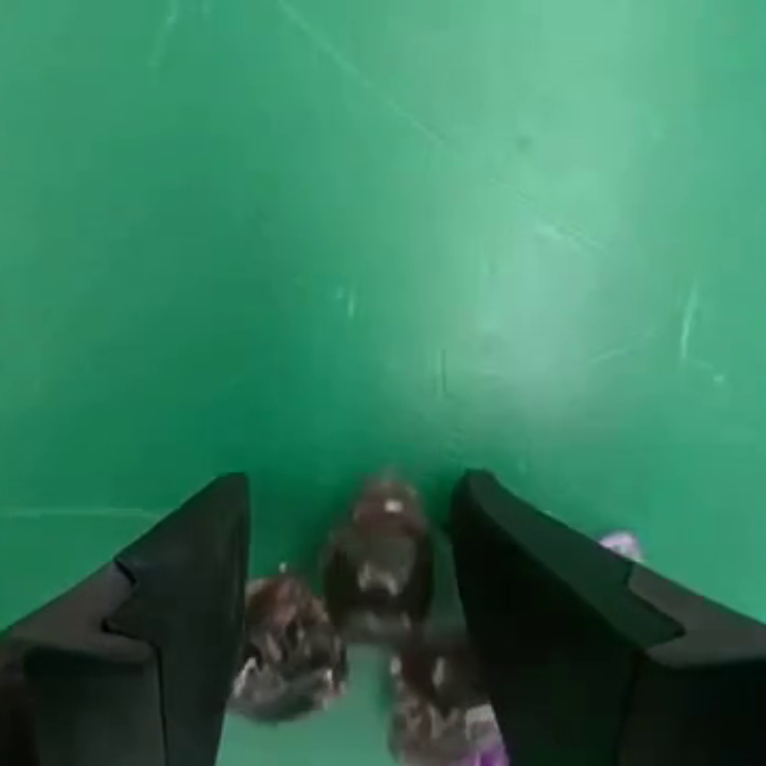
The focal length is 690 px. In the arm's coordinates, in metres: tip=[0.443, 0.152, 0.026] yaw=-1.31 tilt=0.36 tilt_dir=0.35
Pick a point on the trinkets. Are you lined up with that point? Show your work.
Trinkets: at (375, 558)
Going straight down, the gripper lands at: (354, 503)
Offset right in the image: about 0.002 m
Offset up in the image: about -0.008 m
Image right, in the arm's axes = (cos(yaw), sin(yaw)) = (cos(-1.31), sin(-1.31)) = (0.258, -0.966)
Image up, in the arm's axes = (-sin(yaw), cos(yaw)) = (0.966, 0.258)
Move = offset right * image right + offset up * image up = 0.002 * (0.258, -0.966) + (-0.008) * (0.966, 0.258) = (-0.007, -0.004) m
Goal = tip + move = (0.443, 0.152) + (-0.007, -0.004) = (0.436, 0.148) m
Distance to move = sqrt((-0.007)^2 + (-0.004)^2) = 0.008 m
Lined up (within 0.02 m)? 0.008 < 0.02, so yes
